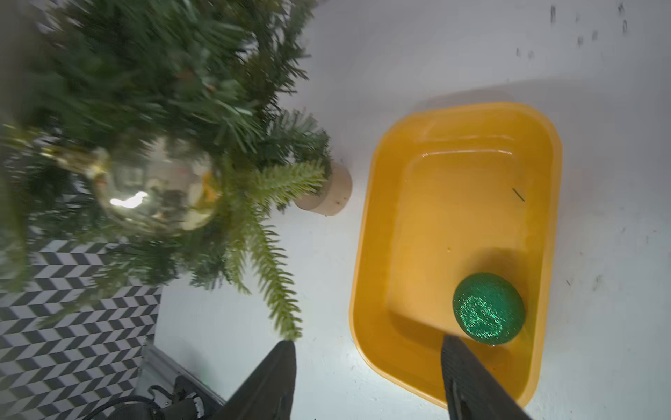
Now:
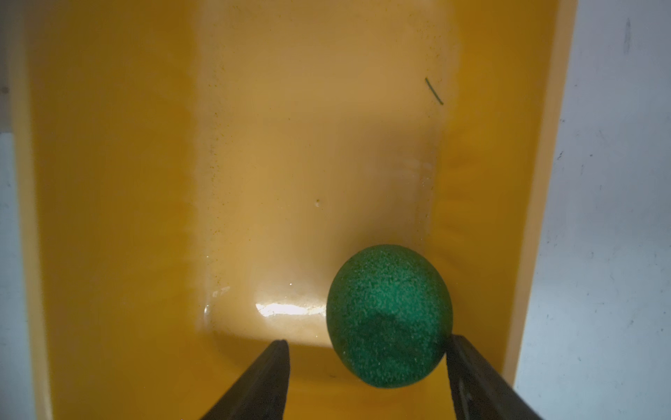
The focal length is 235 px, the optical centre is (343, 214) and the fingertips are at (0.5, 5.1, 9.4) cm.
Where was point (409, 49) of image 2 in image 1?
[501, 174]
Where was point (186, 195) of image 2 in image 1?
[387, 242]
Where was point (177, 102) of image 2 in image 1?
[390, 204]
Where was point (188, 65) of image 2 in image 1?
[395, 189]
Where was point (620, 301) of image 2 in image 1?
out of view
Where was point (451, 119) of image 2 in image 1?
[528, 209]
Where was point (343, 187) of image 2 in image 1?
[463, 243]
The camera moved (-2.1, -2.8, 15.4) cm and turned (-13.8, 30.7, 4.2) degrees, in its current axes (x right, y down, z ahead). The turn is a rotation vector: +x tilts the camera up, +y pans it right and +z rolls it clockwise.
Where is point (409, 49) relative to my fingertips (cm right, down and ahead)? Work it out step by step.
Same point in image 1: (501, 174)
Lens distortion: small, but non-square pixels can throw off triangulation
Depth by eye ≈ 13.2 cm
Right of the camera ≈ 3.7 cm
Down from the camera ≈ -8.7 cm
Offset = (right, down, depth) − fingertips = (3.7, -8.7, 13.2) − (0.5, 5.1, 9.4) = (3.2, -13.8, 3.8) cm
Between the fingers? no
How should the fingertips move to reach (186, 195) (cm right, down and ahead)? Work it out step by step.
Same point in image 1: (387, 242)
Lens distortion: small
Corrected for the turn = (387, 242) rotated by (13.8, -30.7, -4.2) degrees = (256, 185)
Parallax in x = 256 − 186 = 70 px
Pixels from centre = 256 − 343 = -87 px
Depth = (focal length × move right − pixels from centre × move ahead) ÷ parallax = (235 × (-2.1) − (-87) × 15.4) ÷ 70 = (-493.5 − (-1339.8)) ÷ 70 = 846.3 ÷ 70 = 12.1 cm
Right of the camera = (x − centre x) × depth ÷ focal length = (186 − 343) × 12.1 ÷ 235 = -8.1 cm
Down from the camera = (y − centre y) × depth ÷ focal length = (195 − 214) × 12.1 ÷ 235 = -1.0 cm
Offset = (right, down, depth) − fingertips = (-8.1, -1.0, 12.1) − (0.5, 5.1, 9.4) = (-8.6, -6.1, 2.7) cm
Between the fingers? no
